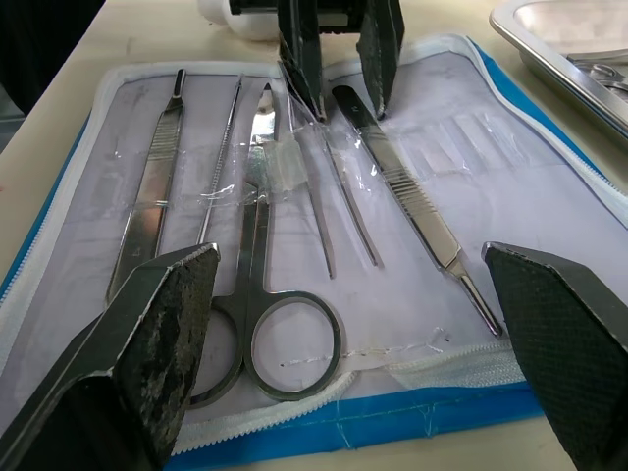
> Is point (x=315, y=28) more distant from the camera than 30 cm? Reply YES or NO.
NO.
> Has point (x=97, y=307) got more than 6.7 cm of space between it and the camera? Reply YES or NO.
YES.
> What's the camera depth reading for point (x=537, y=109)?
14.3 cm.
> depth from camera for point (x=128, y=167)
12.2 cm.
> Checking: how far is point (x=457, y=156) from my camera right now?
12.5 cm.
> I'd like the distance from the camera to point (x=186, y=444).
7.5 cm.
